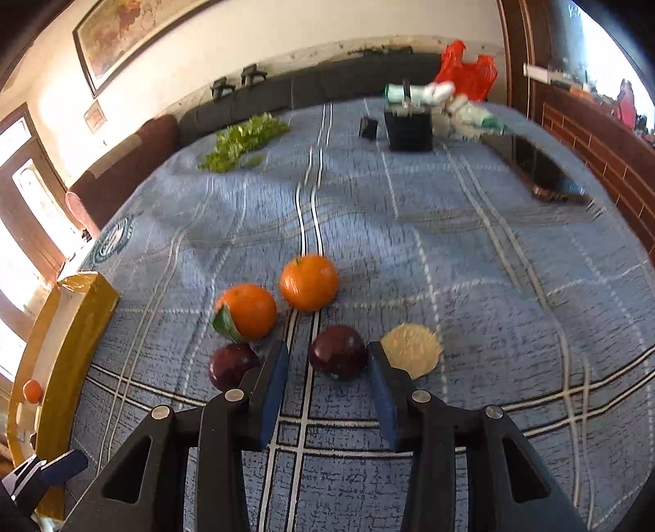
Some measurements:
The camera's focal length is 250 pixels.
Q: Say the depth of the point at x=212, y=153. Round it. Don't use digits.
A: thirty-nine centimetres
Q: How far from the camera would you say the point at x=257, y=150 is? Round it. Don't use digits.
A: thirty-eight centimetres
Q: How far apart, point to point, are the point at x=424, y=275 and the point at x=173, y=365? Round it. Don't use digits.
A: eighteen centimetres
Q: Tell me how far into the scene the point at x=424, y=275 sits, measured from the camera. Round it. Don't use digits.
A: fourteen centimetres
